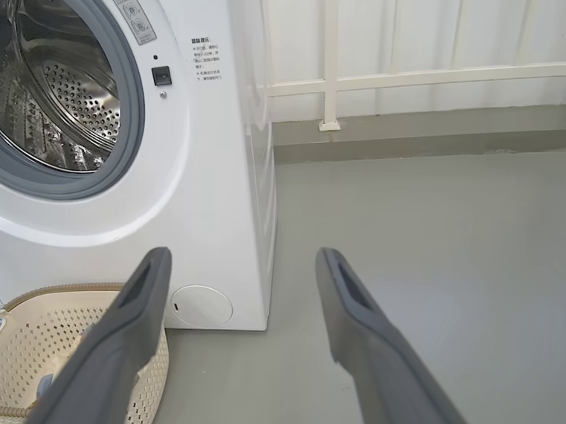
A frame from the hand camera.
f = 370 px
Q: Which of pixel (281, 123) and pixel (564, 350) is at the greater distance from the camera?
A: pixel (281, 123)
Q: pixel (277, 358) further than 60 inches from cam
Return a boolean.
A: false
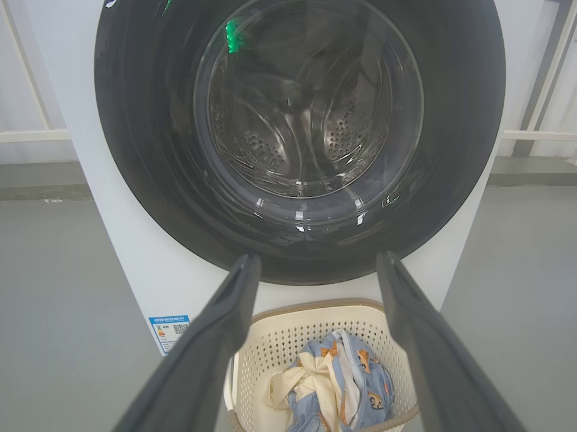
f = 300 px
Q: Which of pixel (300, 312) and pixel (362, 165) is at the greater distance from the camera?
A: pixel (300, 312)
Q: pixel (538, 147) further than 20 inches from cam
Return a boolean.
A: true
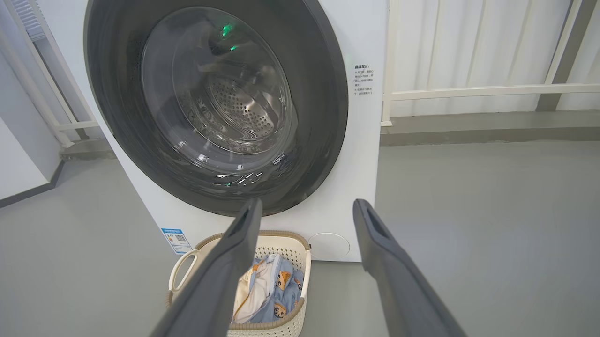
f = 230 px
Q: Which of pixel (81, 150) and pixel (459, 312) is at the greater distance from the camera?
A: pixel (81, 150)
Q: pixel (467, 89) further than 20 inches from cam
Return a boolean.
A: true
